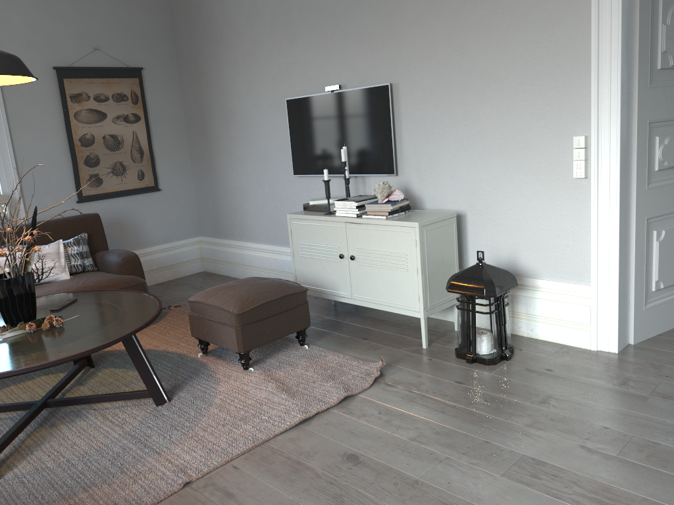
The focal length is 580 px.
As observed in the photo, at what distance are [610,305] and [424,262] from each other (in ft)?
3.32

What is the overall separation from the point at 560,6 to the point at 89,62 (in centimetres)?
388

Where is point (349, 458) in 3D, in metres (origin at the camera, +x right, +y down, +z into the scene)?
(0.05, 0.85, 2.37)

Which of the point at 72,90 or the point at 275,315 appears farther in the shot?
the point at 72,90

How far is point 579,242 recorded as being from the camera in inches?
125

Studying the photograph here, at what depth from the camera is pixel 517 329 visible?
139 inches

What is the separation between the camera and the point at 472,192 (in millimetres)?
3591

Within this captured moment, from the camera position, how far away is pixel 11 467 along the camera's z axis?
2.51 metres

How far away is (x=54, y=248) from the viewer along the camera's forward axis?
162 inches

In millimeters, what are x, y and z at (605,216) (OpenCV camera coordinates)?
(1394, -170, 3035)

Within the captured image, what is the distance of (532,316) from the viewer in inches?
135

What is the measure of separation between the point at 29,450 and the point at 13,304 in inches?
26.8

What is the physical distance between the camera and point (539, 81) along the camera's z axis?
316 cm

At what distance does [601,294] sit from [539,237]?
18.0 inches

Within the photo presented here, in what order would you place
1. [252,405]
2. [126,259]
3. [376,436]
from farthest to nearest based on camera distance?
[126,259], [252,405], [376,436]

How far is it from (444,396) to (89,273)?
280 cm

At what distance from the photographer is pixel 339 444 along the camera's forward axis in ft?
8.16

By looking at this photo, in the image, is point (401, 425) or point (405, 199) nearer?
point (401, 425)

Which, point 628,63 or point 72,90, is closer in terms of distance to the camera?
point 628,63

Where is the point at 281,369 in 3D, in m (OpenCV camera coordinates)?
(-0.31, 0.68, 3.28)

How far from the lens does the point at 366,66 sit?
398 cm

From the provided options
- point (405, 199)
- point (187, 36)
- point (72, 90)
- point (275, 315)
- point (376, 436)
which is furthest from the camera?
point (187, 36)

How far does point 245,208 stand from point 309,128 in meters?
1.19
